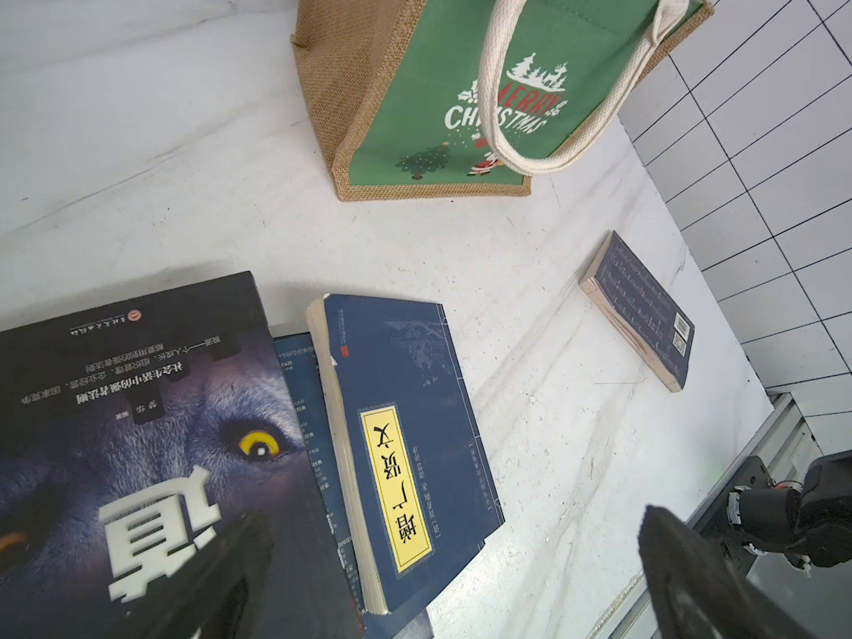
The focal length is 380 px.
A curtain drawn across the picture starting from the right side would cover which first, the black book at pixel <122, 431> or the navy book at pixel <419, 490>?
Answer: the navy book
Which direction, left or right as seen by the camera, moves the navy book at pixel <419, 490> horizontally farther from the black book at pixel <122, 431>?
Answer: right
